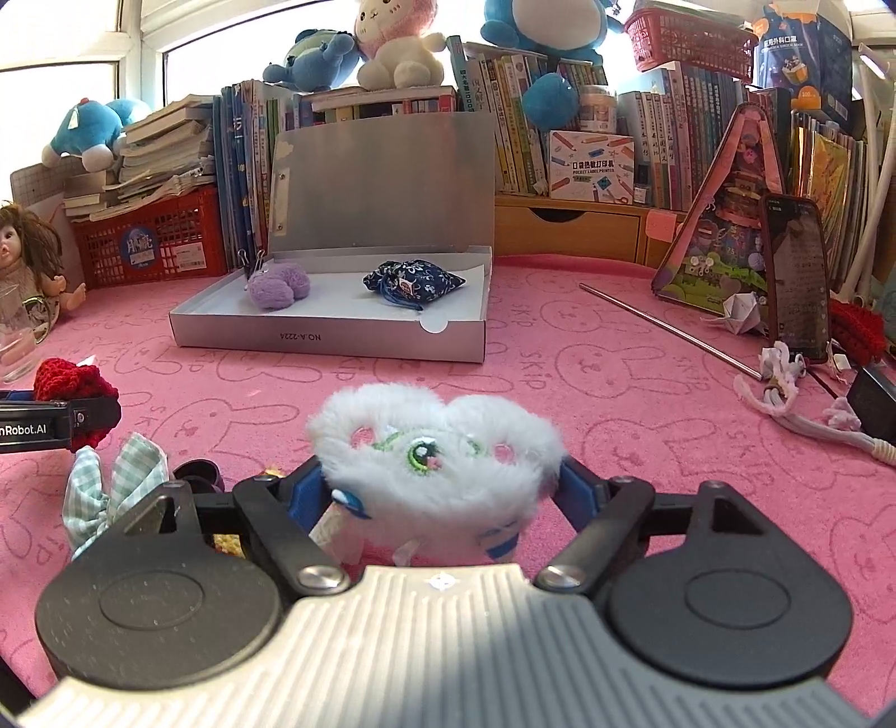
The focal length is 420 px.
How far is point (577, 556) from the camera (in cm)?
6.2
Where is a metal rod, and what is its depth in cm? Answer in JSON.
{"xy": [692, 340], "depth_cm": 33.6}
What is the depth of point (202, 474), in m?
0.20
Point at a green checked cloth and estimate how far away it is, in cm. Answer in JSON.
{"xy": [141, 463], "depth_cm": 13.1}
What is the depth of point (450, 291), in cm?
44.0
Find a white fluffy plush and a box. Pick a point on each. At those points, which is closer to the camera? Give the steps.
White fluffy plush: at (424, 476), depth: about 10.9 cm
Box: at (592, 168), depth: about 48.6 cm
Depths: 10.9 < 48.6
Answer: white fluffy plush
